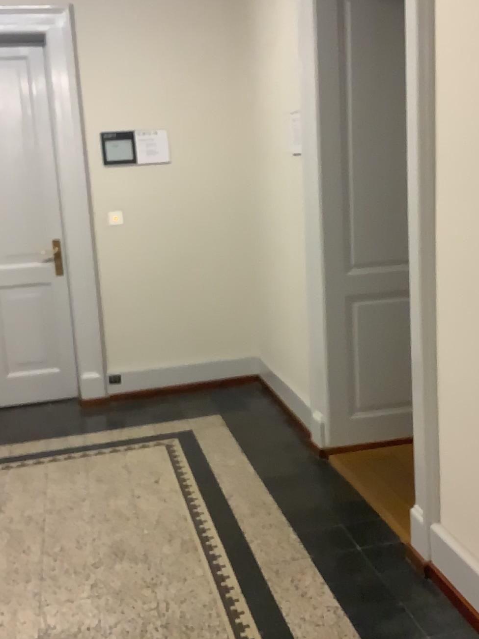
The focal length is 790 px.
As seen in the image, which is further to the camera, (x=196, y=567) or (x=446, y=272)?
(x=196, y=567)

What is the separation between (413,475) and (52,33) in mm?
3439

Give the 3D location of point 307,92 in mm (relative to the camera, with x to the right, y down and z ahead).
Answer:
(315, -1061, 3647)

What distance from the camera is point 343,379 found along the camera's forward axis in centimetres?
396

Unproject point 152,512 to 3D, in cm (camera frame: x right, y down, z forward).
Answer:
(-38, 85, 353)

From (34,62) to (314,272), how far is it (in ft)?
7.87

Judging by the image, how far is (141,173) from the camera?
4960mm

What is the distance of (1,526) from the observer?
136 inches

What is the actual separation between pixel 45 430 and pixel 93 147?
5.71ft

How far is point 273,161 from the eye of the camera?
446cm

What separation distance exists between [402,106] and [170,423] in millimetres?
2242

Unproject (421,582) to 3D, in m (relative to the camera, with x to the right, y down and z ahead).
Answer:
(0.64, 0.93, 2.82)

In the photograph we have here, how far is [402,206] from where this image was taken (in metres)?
3.82

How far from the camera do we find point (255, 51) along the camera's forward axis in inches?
182

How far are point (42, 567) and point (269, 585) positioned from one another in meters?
0.90

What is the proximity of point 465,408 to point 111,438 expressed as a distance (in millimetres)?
2448

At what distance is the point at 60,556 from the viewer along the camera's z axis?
3.18m

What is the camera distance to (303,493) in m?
3.62

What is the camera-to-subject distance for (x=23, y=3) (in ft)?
15.6
